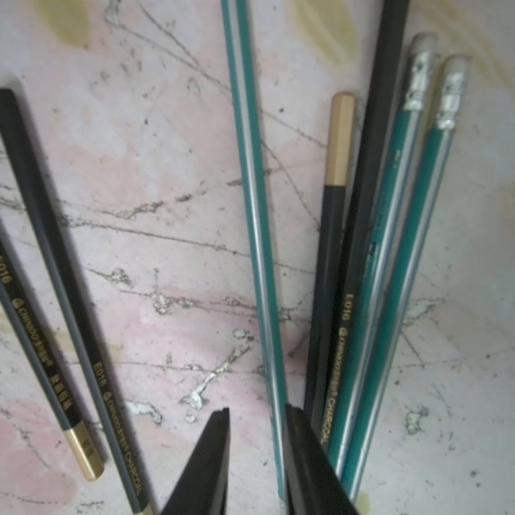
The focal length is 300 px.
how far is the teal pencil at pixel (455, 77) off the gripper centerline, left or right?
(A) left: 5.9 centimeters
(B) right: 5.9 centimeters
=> B
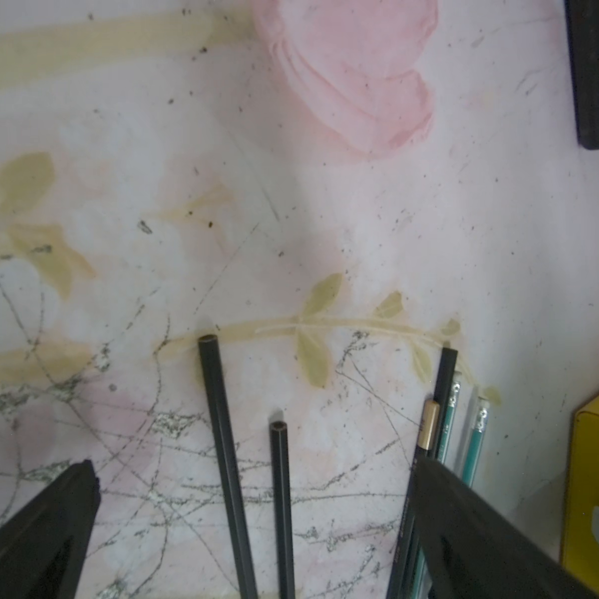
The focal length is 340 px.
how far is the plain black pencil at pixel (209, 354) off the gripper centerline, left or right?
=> Left: 1.6 centimeters.
